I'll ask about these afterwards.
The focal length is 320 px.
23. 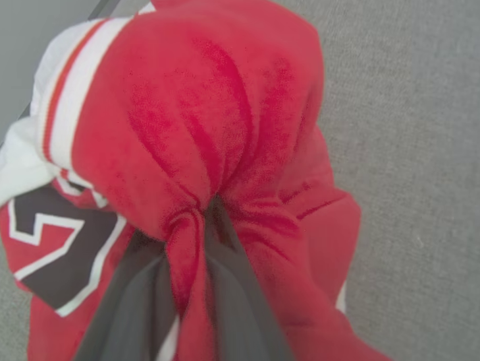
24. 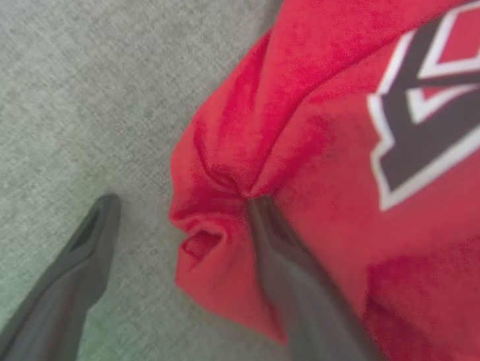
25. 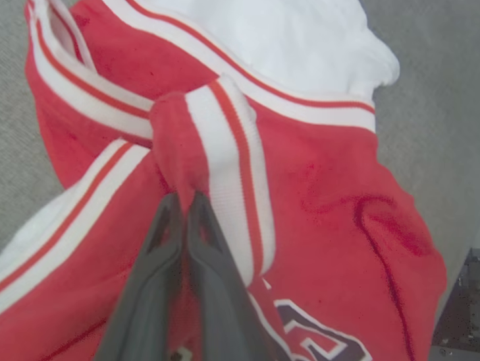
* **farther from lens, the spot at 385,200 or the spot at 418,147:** the spot at 418,147
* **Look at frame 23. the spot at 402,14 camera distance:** 20.5 cm
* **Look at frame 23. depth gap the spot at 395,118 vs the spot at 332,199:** 4.8 cm
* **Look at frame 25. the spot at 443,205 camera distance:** 19.2 cm
